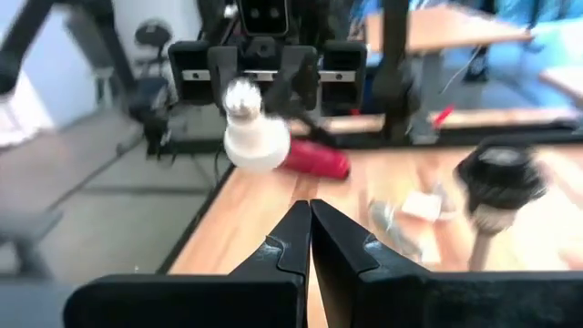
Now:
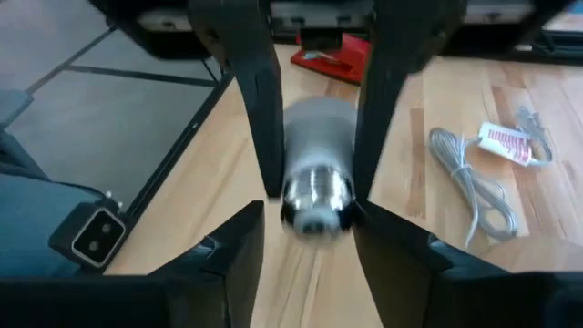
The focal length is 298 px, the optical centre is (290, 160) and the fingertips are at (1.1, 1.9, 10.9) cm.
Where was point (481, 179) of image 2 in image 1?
[406, 233]
